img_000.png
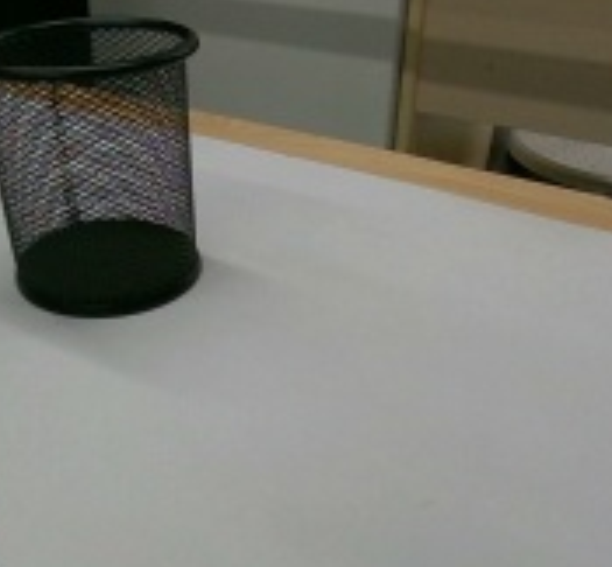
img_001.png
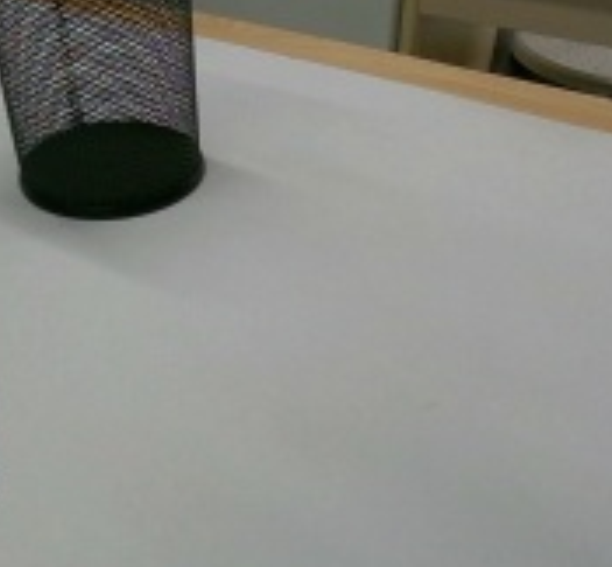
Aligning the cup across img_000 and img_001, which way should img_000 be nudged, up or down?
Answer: Up.
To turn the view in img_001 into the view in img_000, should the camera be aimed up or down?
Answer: Up.
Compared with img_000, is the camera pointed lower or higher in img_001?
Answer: Lower.
